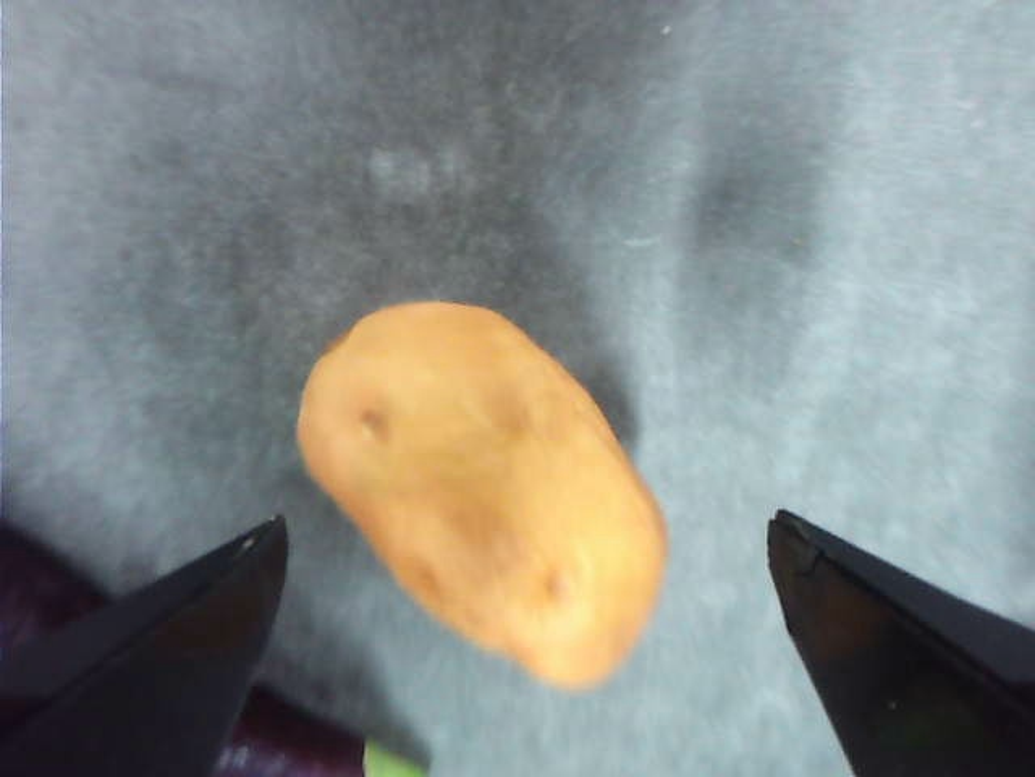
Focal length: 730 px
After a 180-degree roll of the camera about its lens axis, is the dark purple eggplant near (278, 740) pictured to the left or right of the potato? right
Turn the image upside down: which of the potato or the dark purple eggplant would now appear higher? the dark purple eggplant
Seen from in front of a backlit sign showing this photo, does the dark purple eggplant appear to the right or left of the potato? left
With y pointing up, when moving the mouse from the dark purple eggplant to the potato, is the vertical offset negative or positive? positive
